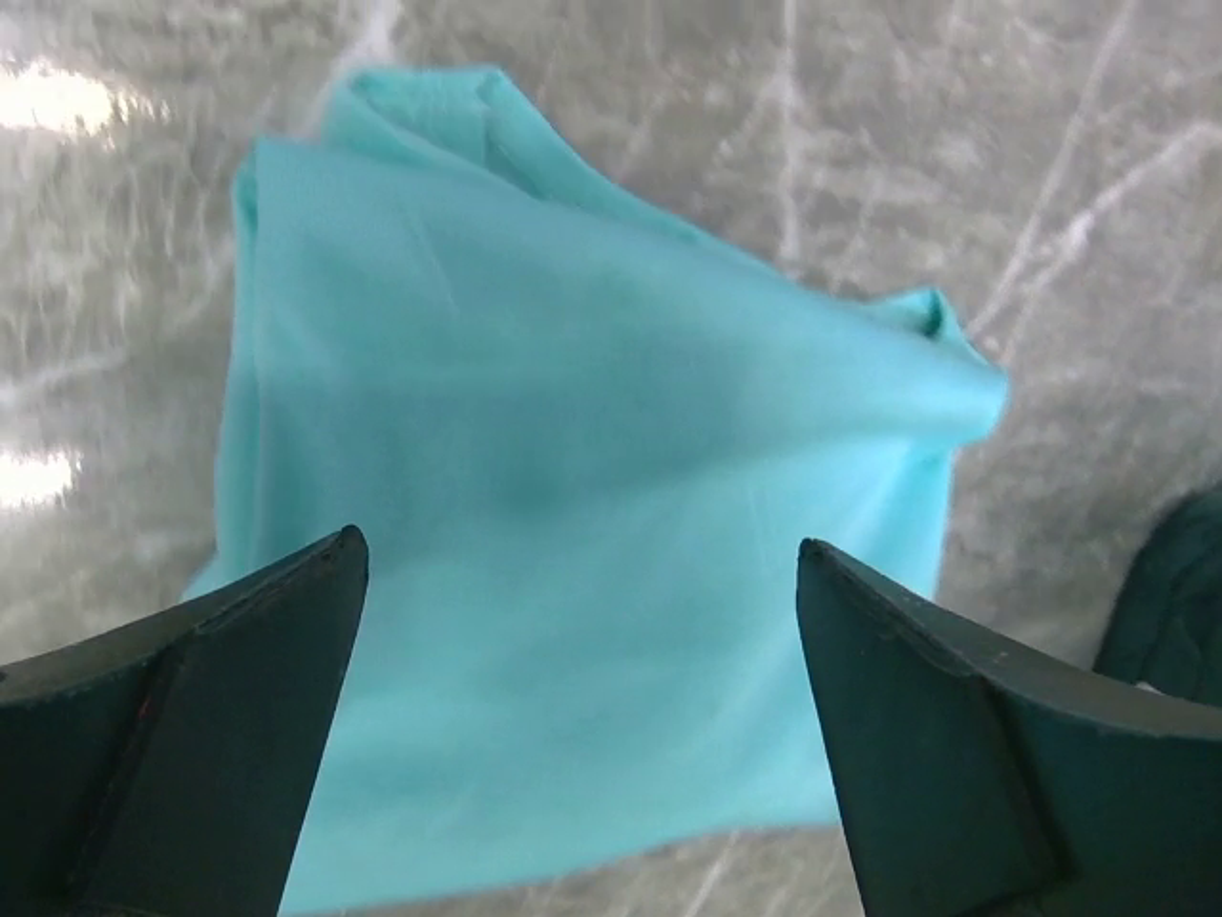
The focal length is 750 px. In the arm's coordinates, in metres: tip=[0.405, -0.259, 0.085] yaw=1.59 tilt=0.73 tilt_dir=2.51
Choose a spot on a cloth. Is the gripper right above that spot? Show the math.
Cloth: pixel (583, 421)
Spot straight below the gripper: (496, 480)
Error right in the image: about 0.023 m
Error up in the image: about 0.014 m
Image right, in the arm's axes = (cos(yaw), sin(yaw)) = (cos(1.59), sin(1.59)) = (-0.019, 1.000)
Image up, in the arm's axes = (-sin(yaw), cos(yaw)) = (-1.000, -0.019)
Move = error right * image right + error up * image up = 0.023 * (-0.019, 1.000) + 0.014 * (-1.000, -0.019) = (-0.014, 0.023) m
New position = tip + move = (0.405, -0.259) + (-0.014, 0.023) = (0.391, -0.236) m
Length of the move = sqrt((-0.014)^2 + 0.023^2) = 0.027 m
Lined up (within 0.02 m)? 0.027 >= 0.02, so no
